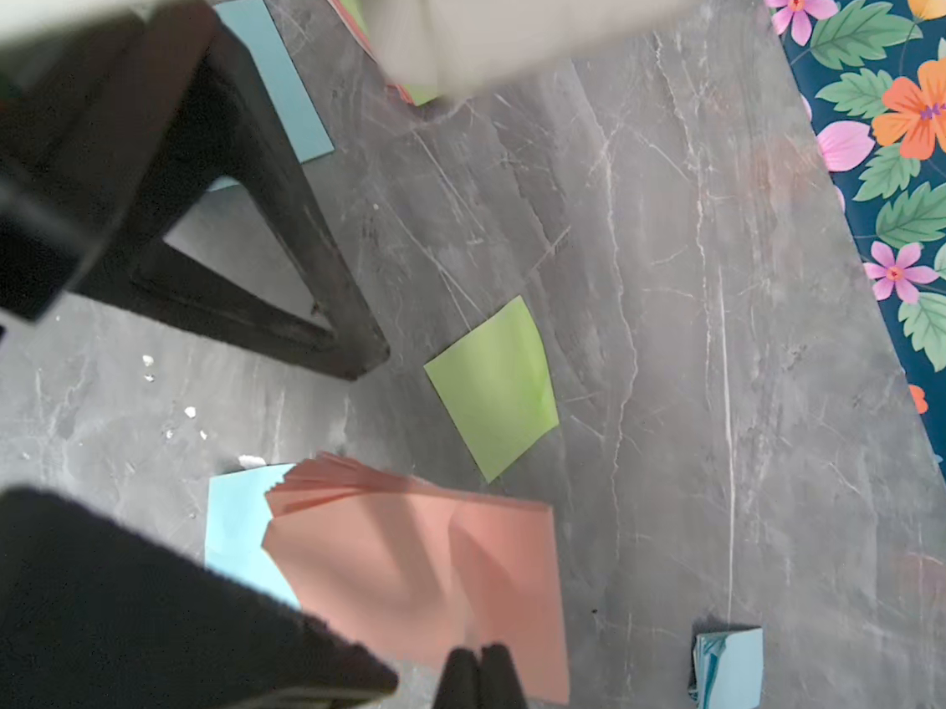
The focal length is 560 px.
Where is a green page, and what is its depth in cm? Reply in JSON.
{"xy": [489, 374], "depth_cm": 32.7}
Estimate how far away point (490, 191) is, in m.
0.337
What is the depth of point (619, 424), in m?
0.371
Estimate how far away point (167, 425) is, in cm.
25.0
